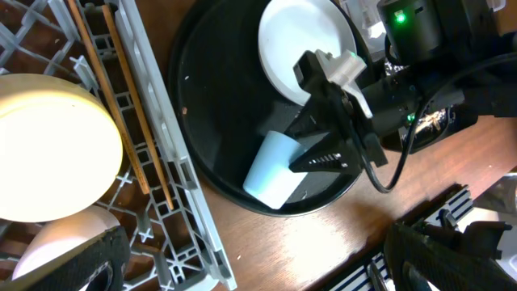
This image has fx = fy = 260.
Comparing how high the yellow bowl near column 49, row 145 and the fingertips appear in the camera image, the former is higher.
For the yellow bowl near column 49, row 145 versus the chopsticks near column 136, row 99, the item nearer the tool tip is the yellow bowl.
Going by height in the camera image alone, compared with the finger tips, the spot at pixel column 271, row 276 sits lower.
